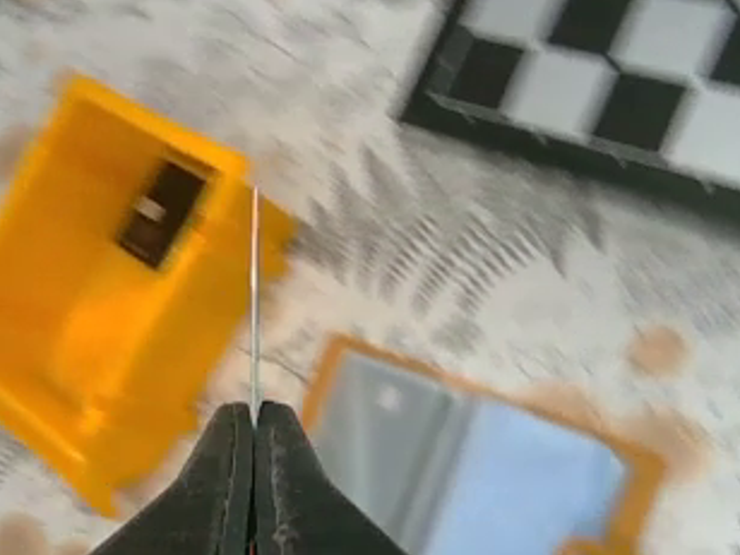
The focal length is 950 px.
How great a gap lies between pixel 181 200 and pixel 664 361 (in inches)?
9.97

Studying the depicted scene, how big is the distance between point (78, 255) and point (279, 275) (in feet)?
0.38

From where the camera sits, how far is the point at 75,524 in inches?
18.82

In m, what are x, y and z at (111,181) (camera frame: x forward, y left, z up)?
(0.490, 0.137, 0.051)

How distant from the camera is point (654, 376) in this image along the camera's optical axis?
0.40 m

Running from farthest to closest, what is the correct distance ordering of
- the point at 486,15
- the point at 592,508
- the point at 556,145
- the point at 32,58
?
the point at 32,58
the point at 486,15
the point at 556,145
the point at 592,508

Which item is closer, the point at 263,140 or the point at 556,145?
the point at 556,145

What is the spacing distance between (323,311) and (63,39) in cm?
26.1

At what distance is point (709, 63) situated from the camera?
15.83 inches

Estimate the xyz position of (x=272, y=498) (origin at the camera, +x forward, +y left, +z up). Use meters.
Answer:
(0.103, 0.011, -0.024)

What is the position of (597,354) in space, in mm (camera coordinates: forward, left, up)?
(408, -94, -33)

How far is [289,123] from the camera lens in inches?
19.51

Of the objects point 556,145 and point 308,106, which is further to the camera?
point 308,106

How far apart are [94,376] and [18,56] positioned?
228 mm

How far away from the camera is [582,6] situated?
0.43 m

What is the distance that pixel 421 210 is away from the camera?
0.46m

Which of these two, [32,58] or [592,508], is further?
[32,58]

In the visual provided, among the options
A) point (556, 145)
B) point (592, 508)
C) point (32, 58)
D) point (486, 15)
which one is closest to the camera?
point (592, 508)

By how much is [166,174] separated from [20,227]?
0.09 metres

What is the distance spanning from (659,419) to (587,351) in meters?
0.04

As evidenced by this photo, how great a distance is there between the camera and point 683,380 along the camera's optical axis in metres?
0.39

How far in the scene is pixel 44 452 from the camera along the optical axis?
1.477ft

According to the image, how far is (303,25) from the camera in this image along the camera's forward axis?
50.9 centimetres
